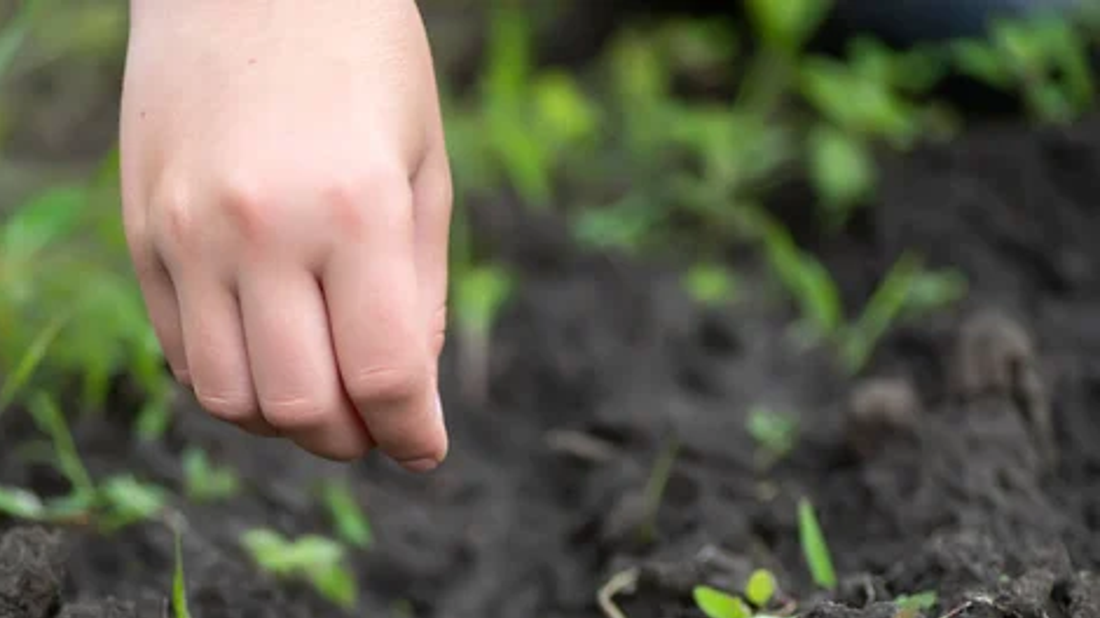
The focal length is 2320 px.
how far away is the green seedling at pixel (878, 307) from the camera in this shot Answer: It's 0.817 metres away.
